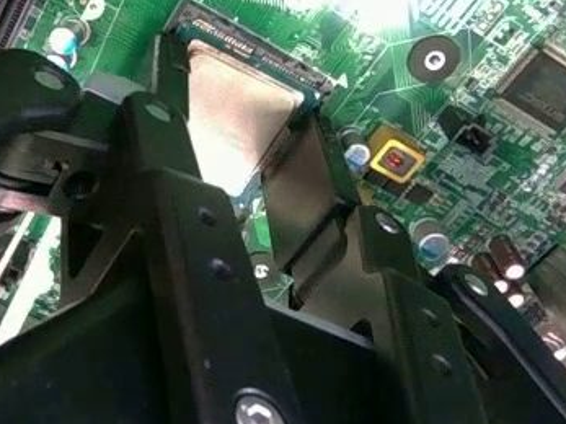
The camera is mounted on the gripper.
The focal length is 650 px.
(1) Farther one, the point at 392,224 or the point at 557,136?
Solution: The point at 557,136.
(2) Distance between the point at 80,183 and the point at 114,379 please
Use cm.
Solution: 4.8 cm.
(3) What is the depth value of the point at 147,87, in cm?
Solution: 12.4 cm.
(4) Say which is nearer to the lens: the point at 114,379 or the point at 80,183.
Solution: The point at 114,379.
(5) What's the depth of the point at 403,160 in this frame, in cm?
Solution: 16.4 cm.
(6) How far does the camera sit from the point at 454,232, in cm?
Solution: 18.8 cm.
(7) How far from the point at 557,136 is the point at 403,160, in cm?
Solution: 4.1 cm.
